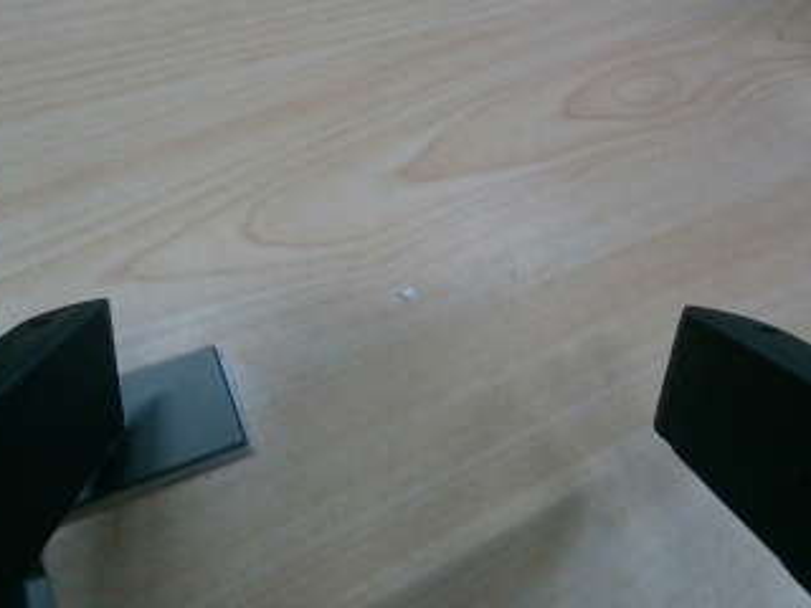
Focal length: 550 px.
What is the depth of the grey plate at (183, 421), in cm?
10.6
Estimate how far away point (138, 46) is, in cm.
15.9
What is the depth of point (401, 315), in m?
0.12
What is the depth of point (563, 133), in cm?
15.4
